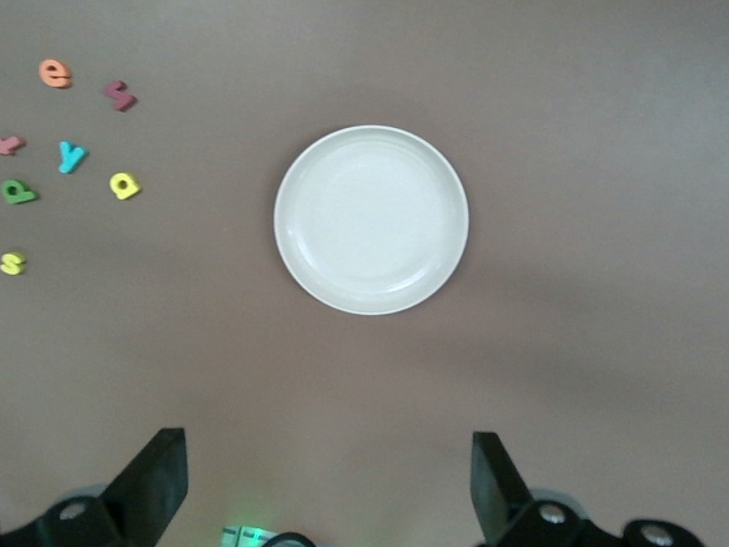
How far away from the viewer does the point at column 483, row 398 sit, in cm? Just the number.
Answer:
57.5
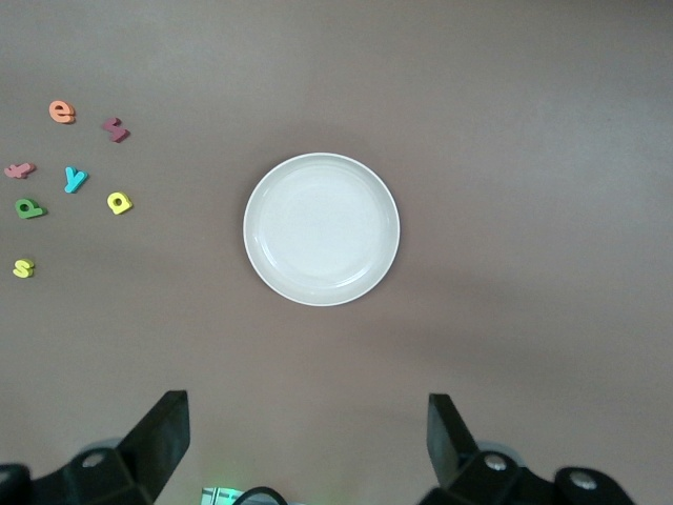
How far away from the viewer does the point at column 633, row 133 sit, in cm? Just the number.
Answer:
51.0
